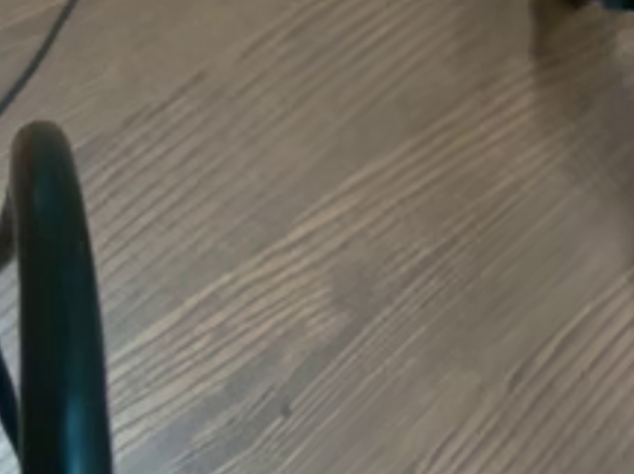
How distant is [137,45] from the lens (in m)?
0.65

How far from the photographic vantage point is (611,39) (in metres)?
0.82

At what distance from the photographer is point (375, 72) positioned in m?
0.72

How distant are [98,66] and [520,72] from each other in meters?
0.32

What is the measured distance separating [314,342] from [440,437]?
0.10m

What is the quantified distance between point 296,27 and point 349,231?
15.9cm

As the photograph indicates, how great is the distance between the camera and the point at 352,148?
68.2 cm

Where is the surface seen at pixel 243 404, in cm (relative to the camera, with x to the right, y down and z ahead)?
(-4.4, 10.0, 57.0)

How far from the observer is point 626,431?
2.196ft

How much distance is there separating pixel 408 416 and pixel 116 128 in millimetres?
260

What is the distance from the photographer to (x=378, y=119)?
2.305ft

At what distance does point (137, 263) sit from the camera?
58.3 centimetres

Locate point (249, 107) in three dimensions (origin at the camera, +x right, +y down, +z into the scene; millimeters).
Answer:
(-48, -87, 665)

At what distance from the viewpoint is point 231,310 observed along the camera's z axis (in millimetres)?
595

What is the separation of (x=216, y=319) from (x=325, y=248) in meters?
0.09

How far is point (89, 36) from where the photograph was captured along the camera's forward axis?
0.64m

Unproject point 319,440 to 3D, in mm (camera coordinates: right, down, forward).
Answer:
(1, 122, 581)
